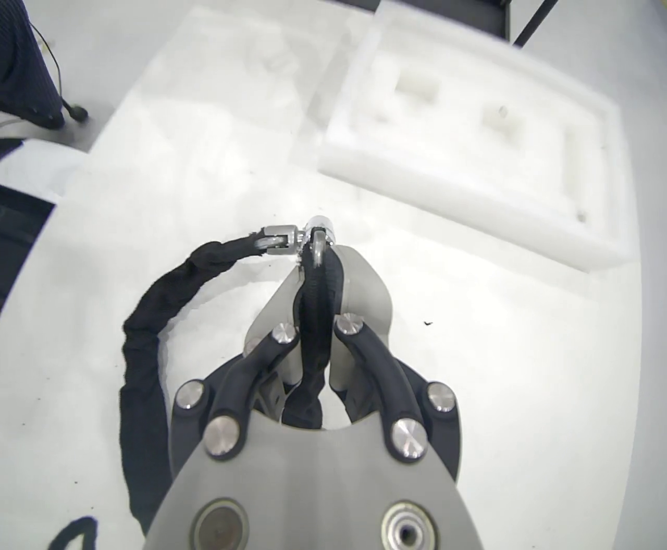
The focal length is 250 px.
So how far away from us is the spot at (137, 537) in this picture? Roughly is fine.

~16cm

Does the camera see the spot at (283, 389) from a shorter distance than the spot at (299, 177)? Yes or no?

yes

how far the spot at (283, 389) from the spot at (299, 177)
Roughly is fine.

~20cm

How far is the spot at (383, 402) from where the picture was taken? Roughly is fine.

~6cm

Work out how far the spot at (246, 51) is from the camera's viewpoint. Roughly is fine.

~27cm

